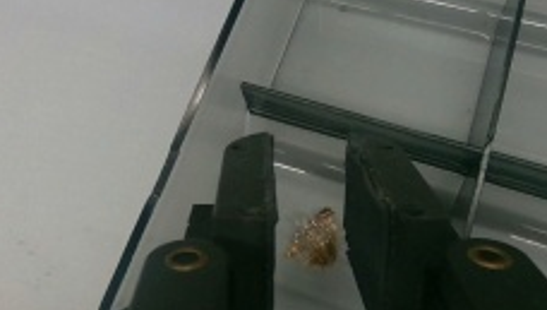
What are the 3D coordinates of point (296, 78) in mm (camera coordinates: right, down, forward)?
(7, -23, 158)

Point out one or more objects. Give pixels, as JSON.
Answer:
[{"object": "clear divided tray", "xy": [526, 39]}]

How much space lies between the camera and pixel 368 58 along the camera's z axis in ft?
0.515

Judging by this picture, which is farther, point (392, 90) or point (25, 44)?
point (25, 44)

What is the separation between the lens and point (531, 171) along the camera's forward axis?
0.422 feet

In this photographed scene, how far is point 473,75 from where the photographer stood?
0.151 m

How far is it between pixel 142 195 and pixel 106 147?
2.0cm

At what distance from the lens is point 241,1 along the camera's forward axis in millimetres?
118

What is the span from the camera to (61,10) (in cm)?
17.9

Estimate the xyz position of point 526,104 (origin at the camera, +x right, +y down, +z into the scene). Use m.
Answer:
(0.070, -0.014, 0.146)

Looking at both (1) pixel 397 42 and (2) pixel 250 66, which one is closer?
(2) pixel 250 66

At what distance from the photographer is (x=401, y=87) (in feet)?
0.499

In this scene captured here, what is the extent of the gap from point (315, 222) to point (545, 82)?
7.7 cm

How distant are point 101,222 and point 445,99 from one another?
0.104 m

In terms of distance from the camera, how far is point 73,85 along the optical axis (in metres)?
0.168

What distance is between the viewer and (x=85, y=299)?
0.466ft

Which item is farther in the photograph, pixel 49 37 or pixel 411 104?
pixel 49 37

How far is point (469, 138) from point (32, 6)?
152 millimetres
